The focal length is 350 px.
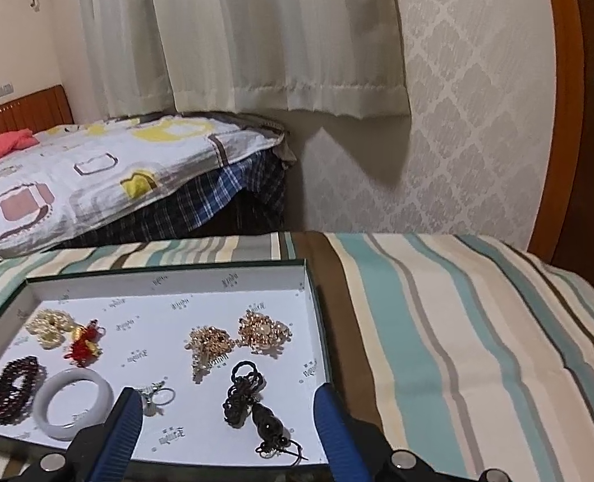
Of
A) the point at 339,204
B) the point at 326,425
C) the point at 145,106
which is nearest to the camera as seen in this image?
the point at 326,425

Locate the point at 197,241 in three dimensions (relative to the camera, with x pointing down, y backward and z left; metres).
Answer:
(-0.001, -0.485, 0.143)

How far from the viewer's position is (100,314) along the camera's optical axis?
0.30 m

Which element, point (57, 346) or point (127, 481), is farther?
point (57, 346)

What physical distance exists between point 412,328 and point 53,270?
17.58 inches

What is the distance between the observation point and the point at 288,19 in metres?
0.76

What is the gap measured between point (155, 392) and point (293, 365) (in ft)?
0.36

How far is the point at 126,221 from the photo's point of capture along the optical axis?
0.71 metres

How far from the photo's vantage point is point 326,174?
38.53 inches

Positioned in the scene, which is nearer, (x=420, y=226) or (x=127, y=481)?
(x=127, y=481)

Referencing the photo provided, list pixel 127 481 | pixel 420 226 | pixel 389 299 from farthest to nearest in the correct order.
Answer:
pixel 420 226
pixel 389 299
pixel 127 481

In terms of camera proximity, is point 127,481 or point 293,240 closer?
point 127,481

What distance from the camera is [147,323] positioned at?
0.972 ft

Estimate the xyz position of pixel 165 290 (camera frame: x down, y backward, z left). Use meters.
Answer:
(0.049, -0.333, 0.135)

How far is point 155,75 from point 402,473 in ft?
4.64

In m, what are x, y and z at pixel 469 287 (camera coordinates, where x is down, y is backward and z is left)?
(0.041, -0.347, -0.194)

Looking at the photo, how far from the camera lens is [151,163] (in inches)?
30.52

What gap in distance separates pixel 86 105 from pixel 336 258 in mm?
2420

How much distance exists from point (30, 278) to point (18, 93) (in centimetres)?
260.4

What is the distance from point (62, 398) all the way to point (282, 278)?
0.765ft

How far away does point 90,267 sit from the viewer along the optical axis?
1.241ft

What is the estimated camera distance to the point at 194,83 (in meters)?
1.05

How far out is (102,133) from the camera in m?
1.24
